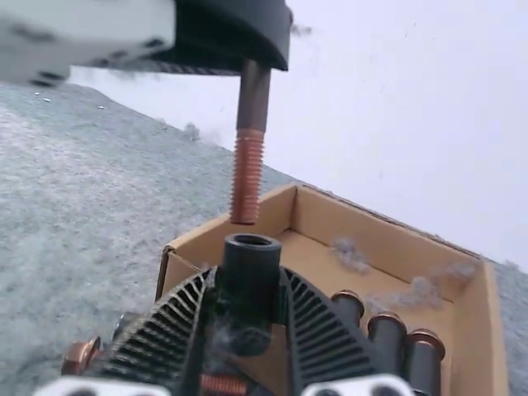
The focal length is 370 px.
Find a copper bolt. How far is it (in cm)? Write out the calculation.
Position in the image: (253, 96)
Opposite edges: (242, 224), (257, 62)
Apparent size = √((257 − 242)² + (224 − 62)²) = 163 px
Physical size ≈ 5.0 cm
Depth = focal length × physical size ÷ apparent size = 370 × 5.0 ÷ 163 = 11.3 cm
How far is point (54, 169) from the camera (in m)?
0.337
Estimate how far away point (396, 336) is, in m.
0.193
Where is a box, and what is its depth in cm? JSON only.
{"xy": [303, 216], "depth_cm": 31.5}
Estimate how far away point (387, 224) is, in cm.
28.6
